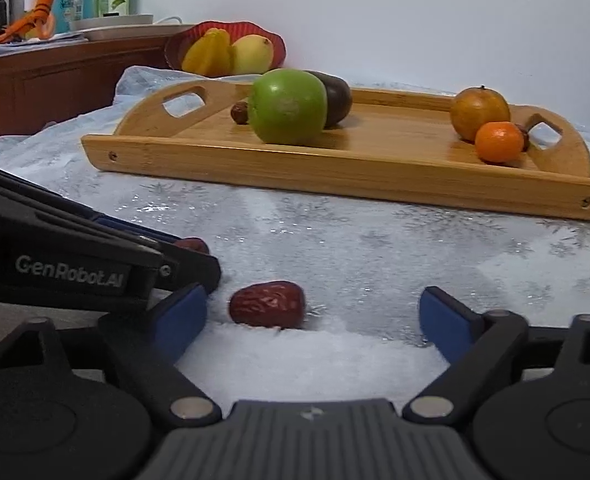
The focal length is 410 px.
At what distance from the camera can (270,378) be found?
12.6 cm

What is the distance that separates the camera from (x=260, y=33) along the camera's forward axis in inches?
28.36

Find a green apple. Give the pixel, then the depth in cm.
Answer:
(287, 105), 26.0 cm

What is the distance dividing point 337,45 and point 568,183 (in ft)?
2.098

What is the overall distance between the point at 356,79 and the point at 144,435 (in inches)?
31.07

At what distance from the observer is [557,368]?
6.5 centimetres

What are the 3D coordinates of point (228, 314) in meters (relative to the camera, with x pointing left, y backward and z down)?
(0.026, -0.157, 0.029)

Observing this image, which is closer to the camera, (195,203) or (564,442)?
(564,442)

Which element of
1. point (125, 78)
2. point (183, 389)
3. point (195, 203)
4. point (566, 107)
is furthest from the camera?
point (566, 107)

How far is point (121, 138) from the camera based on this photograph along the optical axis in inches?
10.40

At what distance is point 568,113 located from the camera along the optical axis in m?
0.633

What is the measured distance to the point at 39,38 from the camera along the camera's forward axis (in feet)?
1.693

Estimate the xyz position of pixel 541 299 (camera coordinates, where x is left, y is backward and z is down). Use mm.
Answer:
(-111, -160, 30)

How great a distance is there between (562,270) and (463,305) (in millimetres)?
104

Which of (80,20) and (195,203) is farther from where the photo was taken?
(80,20)

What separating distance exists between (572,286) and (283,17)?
757mm

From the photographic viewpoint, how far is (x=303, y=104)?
26.2 centimetres

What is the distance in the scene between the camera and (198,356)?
135mm

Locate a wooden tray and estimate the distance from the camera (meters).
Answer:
(374, 170), 0.229 meters
